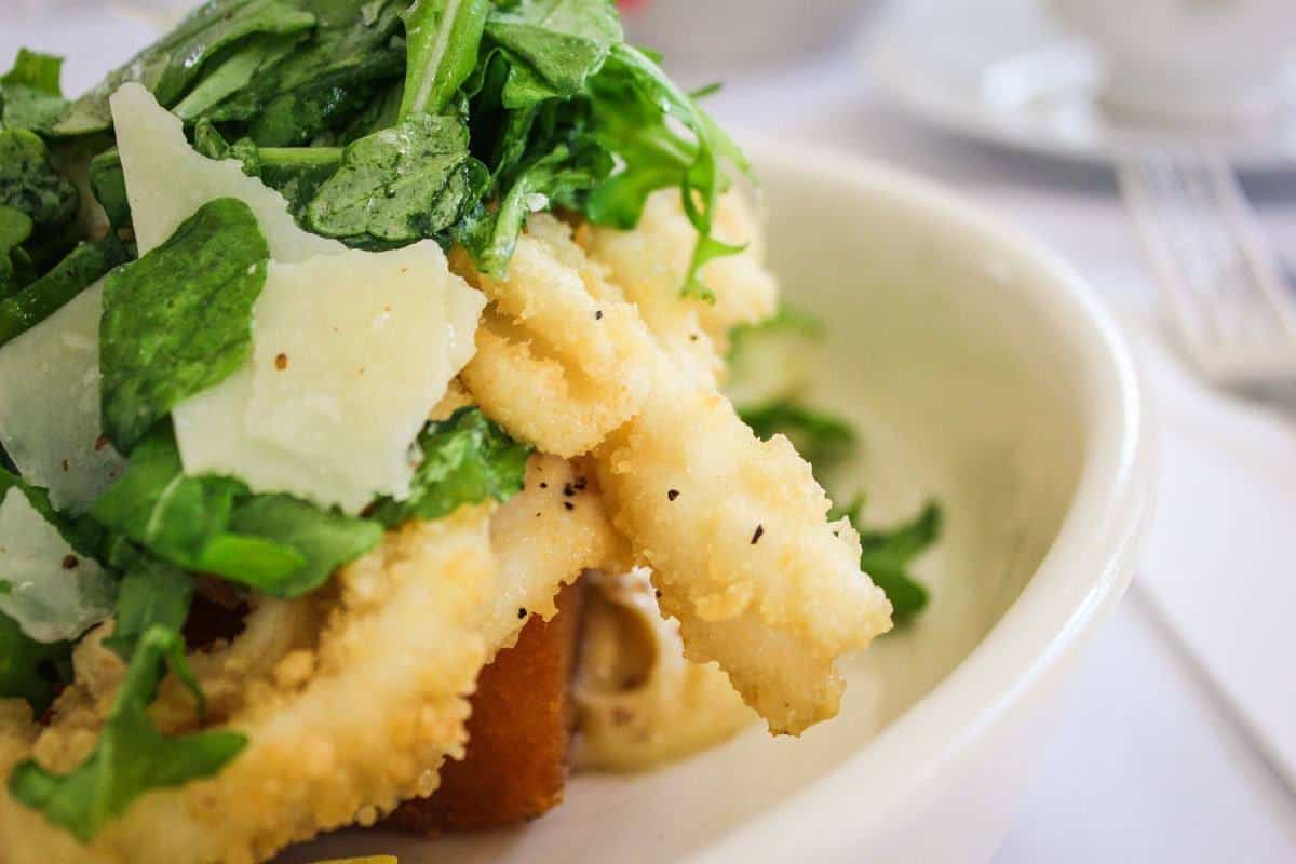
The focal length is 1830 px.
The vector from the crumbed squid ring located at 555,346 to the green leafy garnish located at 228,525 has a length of 4 centimeters.
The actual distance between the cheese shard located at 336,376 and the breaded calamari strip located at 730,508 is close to 5 centimeters.
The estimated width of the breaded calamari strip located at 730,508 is 2 centimeters.
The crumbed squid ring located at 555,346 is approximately 2 centimeters in width.
